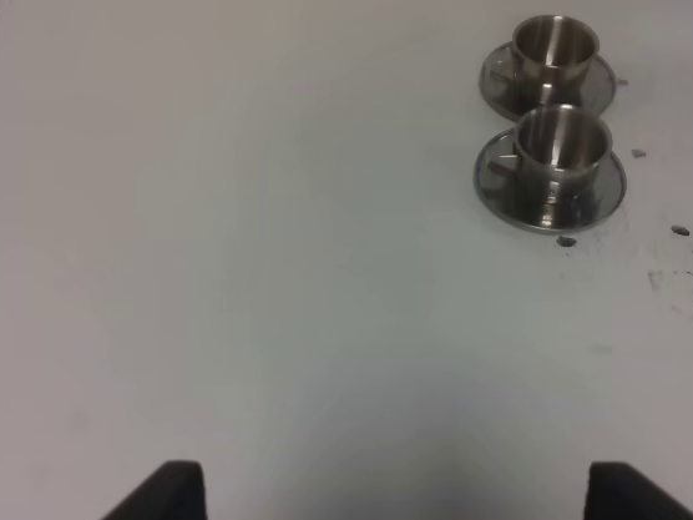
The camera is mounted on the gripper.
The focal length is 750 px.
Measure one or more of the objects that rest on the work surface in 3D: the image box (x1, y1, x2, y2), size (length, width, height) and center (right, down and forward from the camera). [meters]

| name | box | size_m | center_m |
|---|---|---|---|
| stainless steel saucer | [474, 130, 627, 233] | [0.091, 0.061, 0.020] | [0.124, -0.043, 0.463] |

